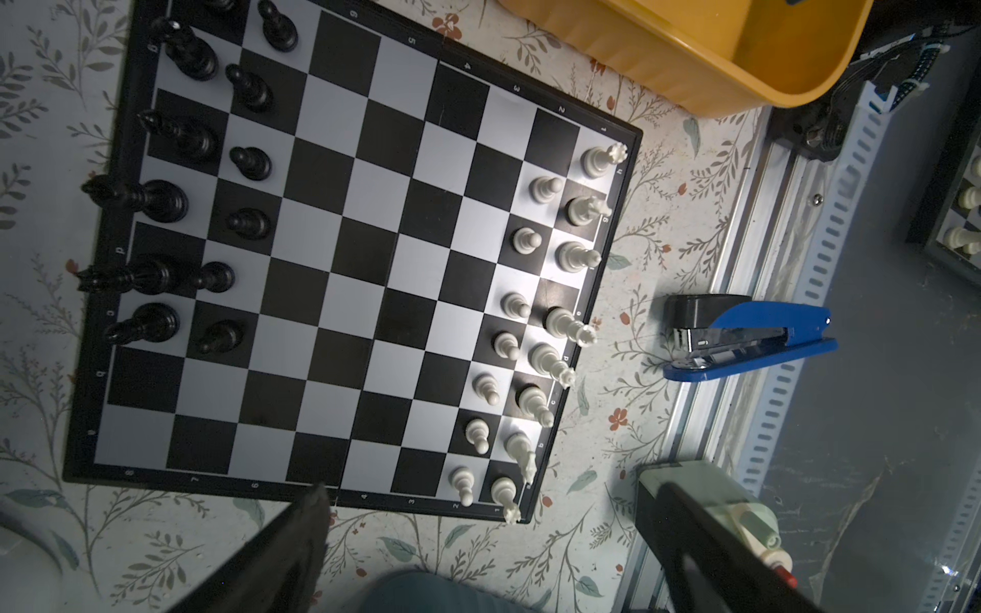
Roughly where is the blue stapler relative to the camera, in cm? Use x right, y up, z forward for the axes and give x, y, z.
20.3, -2.5, 27.5
